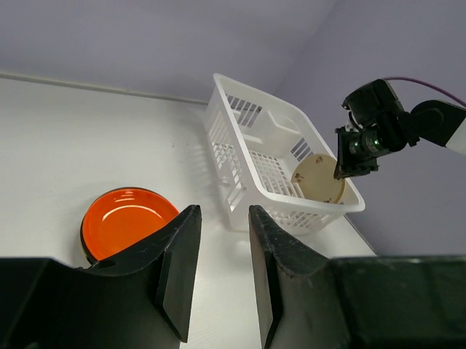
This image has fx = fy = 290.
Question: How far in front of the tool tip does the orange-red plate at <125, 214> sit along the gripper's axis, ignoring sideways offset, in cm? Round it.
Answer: 16

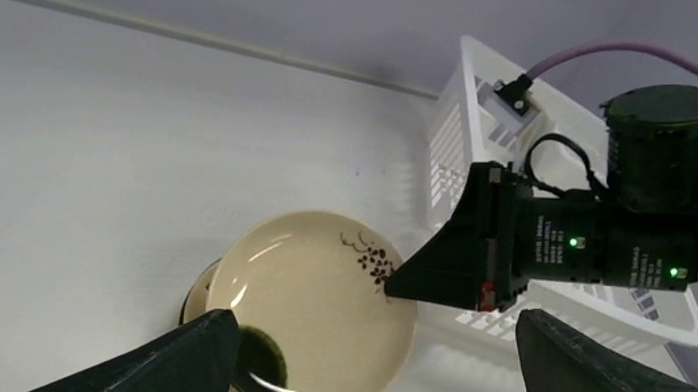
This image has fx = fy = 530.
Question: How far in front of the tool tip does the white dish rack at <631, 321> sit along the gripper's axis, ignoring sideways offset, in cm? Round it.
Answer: 19

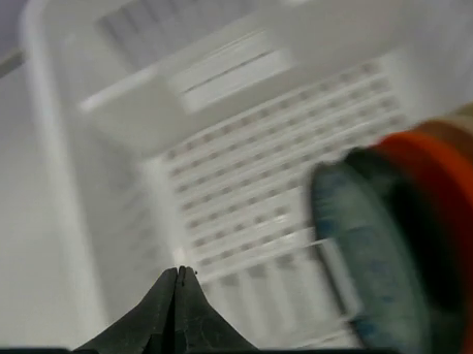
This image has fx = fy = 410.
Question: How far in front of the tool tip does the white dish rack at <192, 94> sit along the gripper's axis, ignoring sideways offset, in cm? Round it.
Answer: 25

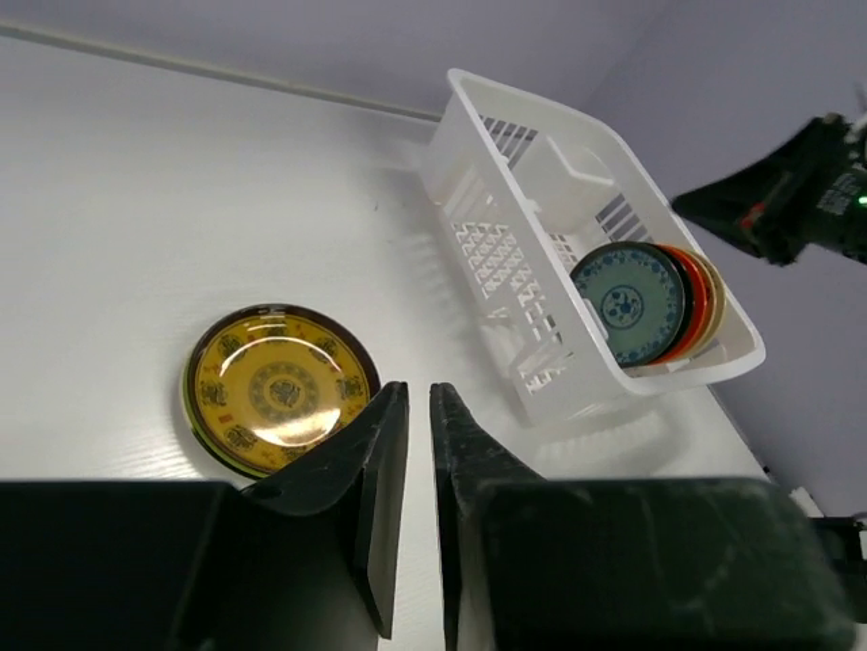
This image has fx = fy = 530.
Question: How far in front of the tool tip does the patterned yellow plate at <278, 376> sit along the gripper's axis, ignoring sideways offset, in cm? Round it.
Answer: 16

